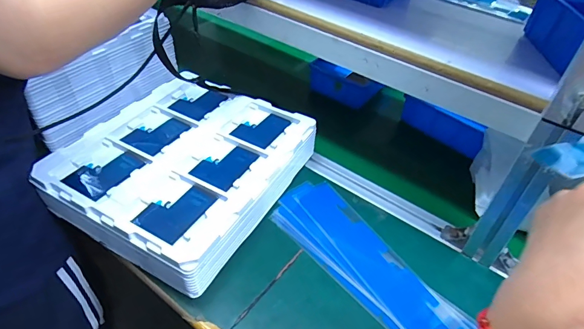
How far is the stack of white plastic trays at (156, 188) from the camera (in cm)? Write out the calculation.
Edges: (263, 100), (137, 266)
True size ≈ 32.0 cm
Apparent size = sqrt((263 - 137)^2 + (266 - 100)^2) = 208 px
Focal length ≈ 380 px
Distance = focal length * true size / apparent size = 380 * 32.0 / 208 = 58.5 cm
